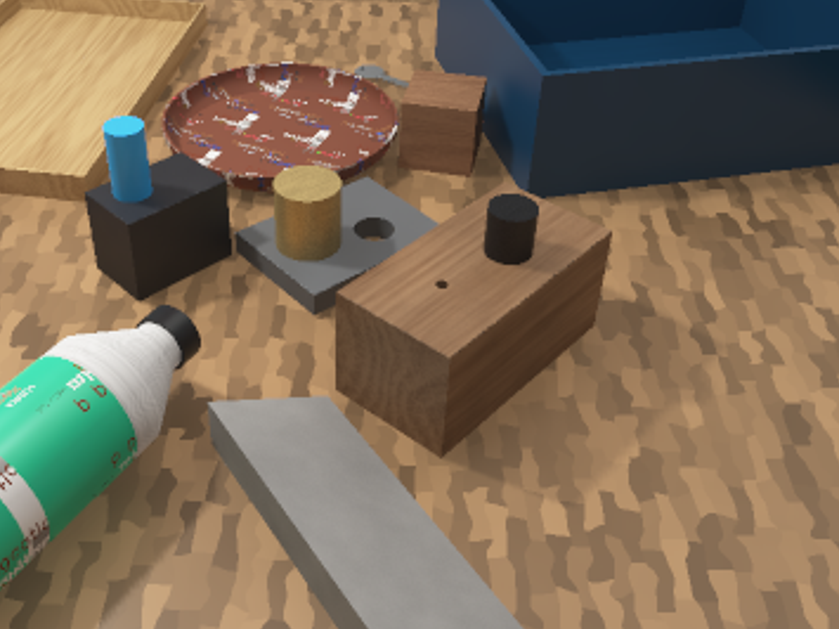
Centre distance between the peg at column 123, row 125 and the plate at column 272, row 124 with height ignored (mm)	161 mm
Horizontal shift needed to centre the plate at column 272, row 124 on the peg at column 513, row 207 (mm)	245 mm
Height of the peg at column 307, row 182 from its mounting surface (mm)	40 mm
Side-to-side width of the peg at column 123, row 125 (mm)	21 mm
